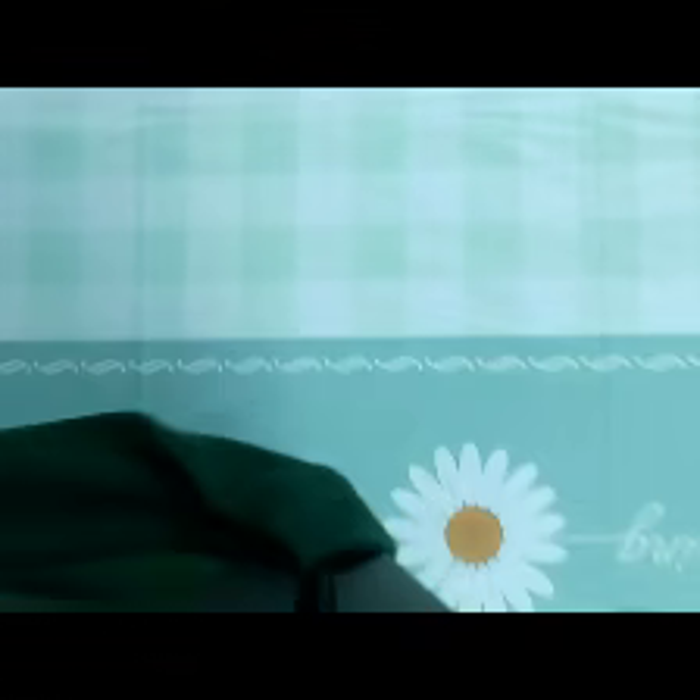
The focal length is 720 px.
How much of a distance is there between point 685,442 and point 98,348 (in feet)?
1.397

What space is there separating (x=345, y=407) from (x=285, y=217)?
148 mm

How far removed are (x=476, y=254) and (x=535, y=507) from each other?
7.34 inches

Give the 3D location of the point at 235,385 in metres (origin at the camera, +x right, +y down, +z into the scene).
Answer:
(-0.050, -0.002, 0.523)

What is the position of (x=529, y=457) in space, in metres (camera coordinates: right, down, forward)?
(0.160, 0.049, 0.506)

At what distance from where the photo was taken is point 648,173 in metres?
0.519

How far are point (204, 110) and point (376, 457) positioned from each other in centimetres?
29.1

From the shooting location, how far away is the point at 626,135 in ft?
1.713

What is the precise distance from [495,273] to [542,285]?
0.113ft

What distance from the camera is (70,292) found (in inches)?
20.97

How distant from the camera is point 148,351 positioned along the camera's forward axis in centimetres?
52.7

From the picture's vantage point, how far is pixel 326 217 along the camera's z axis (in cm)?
52.9

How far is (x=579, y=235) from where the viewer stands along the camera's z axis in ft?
1.702

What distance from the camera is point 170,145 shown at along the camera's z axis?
54.1 cm

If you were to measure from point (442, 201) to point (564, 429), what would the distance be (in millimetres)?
187

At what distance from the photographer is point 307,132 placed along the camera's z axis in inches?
21.15

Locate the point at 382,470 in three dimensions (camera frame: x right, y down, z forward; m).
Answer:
(0.056, 0.058, 0.513)

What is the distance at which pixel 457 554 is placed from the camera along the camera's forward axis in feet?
1.657
